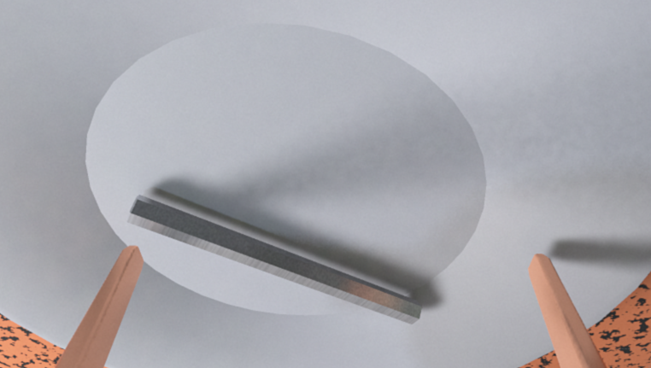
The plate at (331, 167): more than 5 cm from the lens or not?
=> yes
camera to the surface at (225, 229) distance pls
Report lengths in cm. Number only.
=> 11
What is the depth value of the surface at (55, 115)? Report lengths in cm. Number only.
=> 9
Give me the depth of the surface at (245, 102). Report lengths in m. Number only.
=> 0.09
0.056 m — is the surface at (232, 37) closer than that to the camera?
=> no
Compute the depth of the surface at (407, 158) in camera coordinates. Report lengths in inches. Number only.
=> 4
